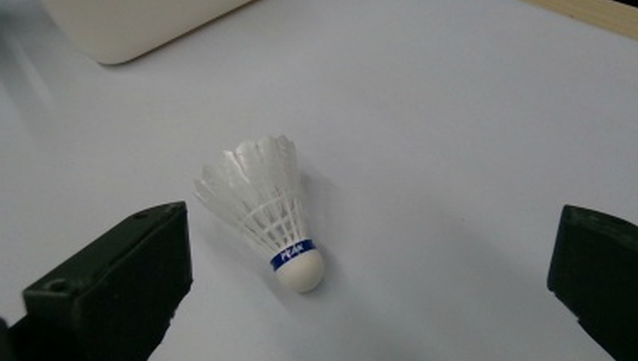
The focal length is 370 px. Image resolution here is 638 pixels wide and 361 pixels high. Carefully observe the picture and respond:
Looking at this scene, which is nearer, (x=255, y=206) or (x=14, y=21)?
(x=255, y=206)

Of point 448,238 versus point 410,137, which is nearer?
point 448,238

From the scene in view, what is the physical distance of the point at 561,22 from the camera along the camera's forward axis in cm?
32.0

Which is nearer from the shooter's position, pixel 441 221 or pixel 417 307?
pixel 417 307

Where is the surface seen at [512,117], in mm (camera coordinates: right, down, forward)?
(138, -45, 257)

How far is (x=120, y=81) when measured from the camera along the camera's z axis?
0.34m

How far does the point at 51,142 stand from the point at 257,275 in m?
0.22

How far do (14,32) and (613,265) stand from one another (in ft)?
1.81

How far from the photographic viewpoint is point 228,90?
1.022ft

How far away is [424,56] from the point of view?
1.018ft

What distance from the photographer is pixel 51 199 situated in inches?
10.25

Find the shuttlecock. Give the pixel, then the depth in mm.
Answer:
[265, 210], 188 mm

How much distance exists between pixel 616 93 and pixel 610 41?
69 mm

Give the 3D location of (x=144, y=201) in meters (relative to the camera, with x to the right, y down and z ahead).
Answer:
(-0.117, 0.014, 0.249)

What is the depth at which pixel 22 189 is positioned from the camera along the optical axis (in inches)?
10.62

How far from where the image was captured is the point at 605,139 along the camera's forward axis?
0.776ft

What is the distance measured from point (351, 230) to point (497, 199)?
0.292ft

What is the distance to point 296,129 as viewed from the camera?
0.897 ft
